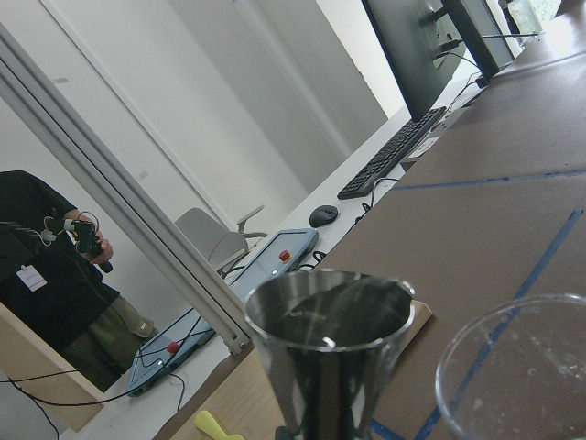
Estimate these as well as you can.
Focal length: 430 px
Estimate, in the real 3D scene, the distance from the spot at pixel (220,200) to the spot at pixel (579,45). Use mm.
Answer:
2091
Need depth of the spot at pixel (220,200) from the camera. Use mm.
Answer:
2651
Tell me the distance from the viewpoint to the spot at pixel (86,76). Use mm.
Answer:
2324
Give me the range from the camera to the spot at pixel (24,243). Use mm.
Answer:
1097
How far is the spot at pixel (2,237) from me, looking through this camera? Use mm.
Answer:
1069
